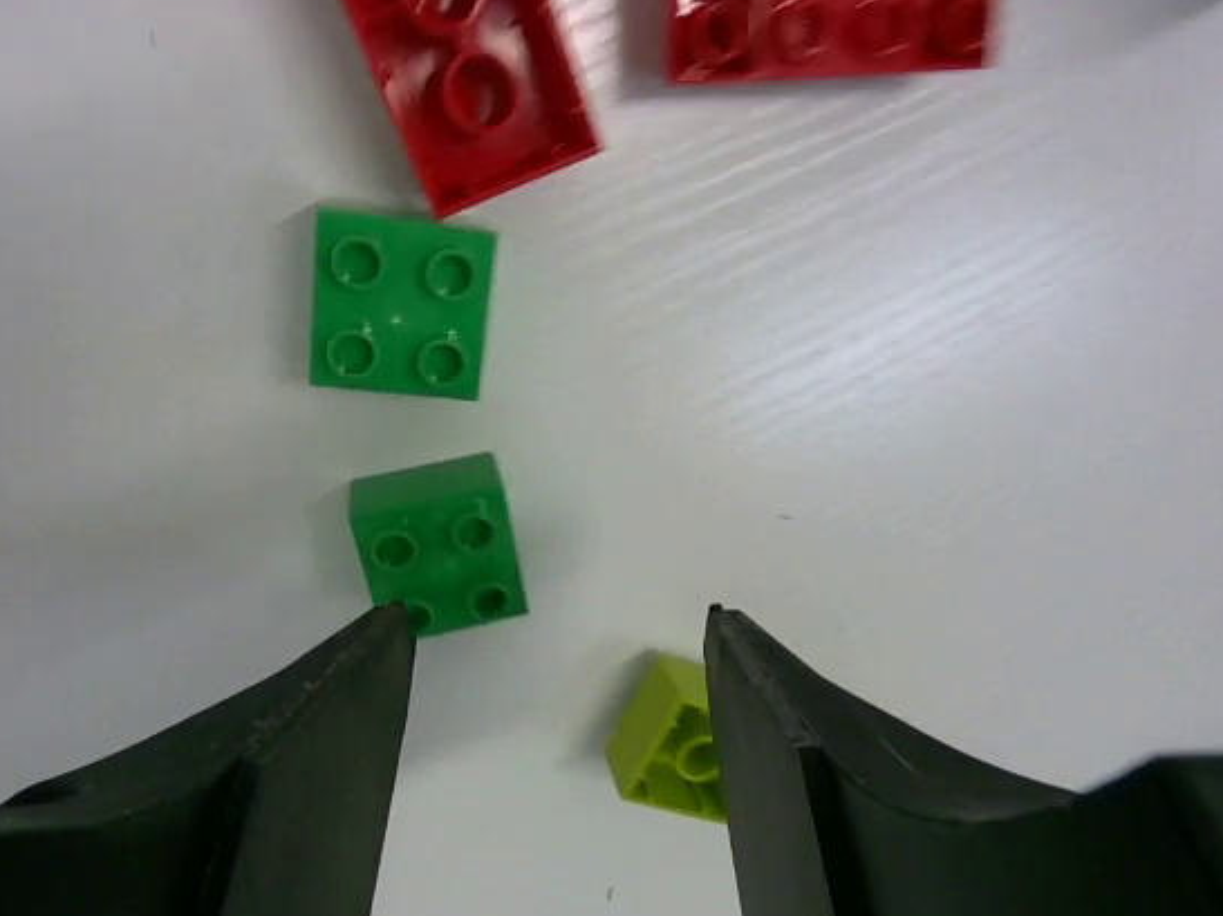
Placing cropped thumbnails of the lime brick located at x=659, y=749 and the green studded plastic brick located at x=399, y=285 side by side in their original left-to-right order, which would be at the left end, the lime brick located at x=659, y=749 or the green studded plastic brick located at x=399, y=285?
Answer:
The green studded plastic brick.
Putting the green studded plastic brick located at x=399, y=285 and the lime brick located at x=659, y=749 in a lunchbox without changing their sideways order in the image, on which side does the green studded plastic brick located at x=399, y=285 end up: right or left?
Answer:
Left.
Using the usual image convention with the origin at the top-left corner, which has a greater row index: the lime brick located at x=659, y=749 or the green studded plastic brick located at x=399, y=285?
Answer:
The lime brick.
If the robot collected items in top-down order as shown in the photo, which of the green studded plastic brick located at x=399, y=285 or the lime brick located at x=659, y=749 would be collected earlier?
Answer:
The green studded plastic brick.
